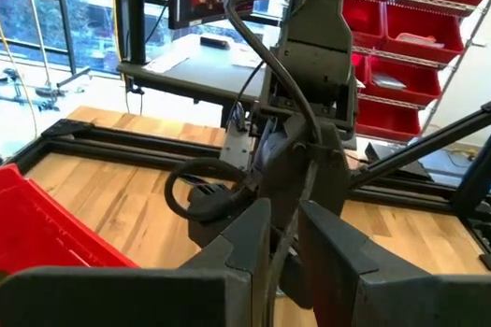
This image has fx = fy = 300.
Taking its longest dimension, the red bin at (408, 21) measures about 0.53 metres.
